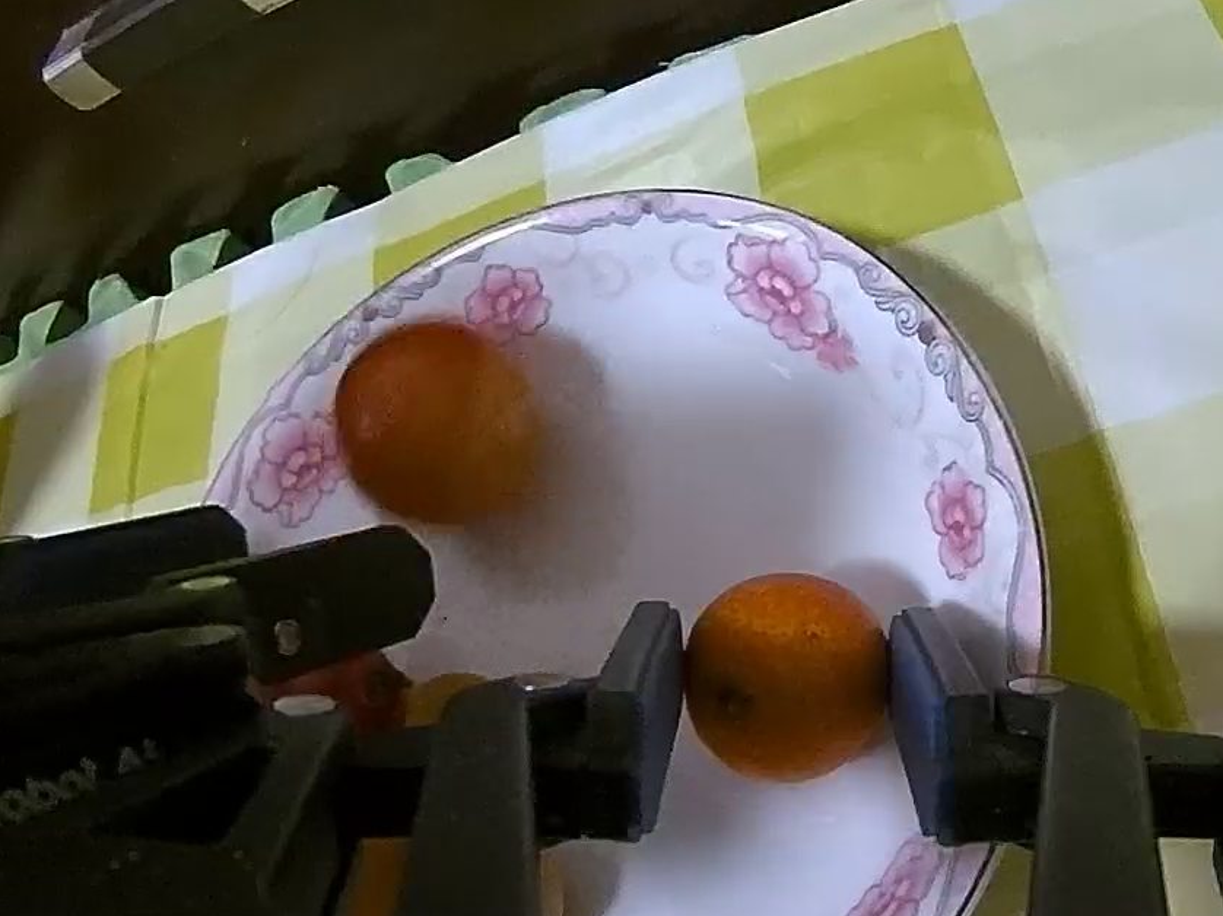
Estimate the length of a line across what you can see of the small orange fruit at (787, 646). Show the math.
Real size ≈ 2.8 cm
Edge pixels: (787, 573), (787, 782)
Size in the image = 782 - 573 = 209 px
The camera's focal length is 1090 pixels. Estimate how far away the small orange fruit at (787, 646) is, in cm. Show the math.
Distance = focal length × real size / size in the image = 1090 × 2.8 / 209 = 14.6 cm
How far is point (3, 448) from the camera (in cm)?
31.5
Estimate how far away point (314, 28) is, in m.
0.266
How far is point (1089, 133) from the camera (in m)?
0.224
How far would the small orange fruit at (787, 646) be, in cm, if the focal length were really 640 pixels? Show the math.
Distance = focal length × real size / size in the image = 640 × 2.8 / 209 = 8.6 cm
